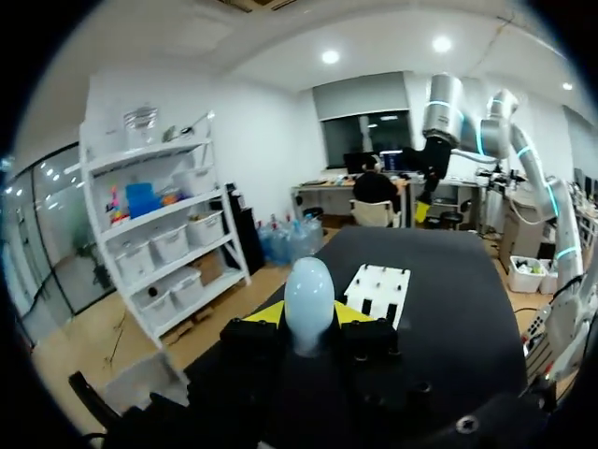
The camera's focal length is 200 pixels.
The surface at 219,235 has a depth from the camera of 1.55 m.
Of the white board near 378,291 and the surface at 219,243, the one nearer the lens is the white board near 378,291.
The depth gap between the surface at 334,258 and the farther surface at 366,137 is 2.18 m.
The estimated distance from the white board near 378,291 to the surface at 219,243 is 1.42 m.
